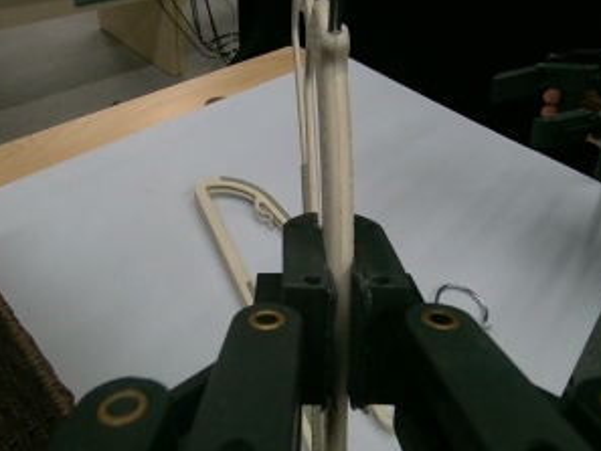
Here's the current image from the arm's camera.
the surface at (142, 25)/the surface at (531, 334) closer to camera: The surface at (531, 334).
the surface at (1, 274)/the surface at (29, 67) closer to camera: The surface at (1, 274).
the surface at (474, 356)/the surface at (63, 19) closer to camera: The surface at (474, 356).
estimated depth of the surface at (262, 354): 6.4 cm.
